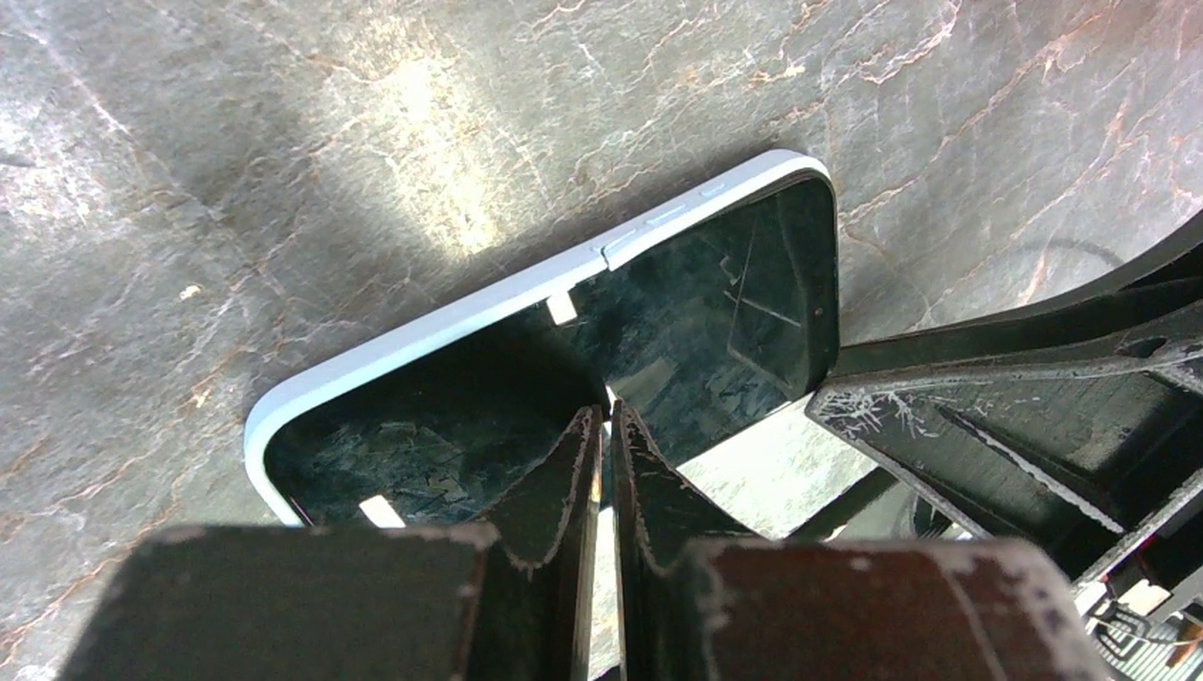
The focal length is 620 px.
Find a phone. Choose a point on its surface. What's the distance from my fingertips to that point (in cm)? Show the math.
Where the fingertips would meet: at (604, 419), depth ≈ 14.9 cm
Phone: at (674, 318), depth ≈ 15.5 cm
Forward = object depth - fingertip depth = 15.5 - 14.9 = 0.6 cm
Right of the fingertips ≈ 1.8 cm
Down from the fingertips ≈ -2.5 cm
Total distance = sqrt(forward^2 + right^2 + down^2) = sqrt(0.6^2 + 1.8^2 + (-2.5)^2) = 3.1 cm
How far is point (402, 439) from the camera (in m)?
0.130
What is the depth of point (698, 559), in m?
0.035
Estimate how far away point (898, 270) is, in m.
0.219
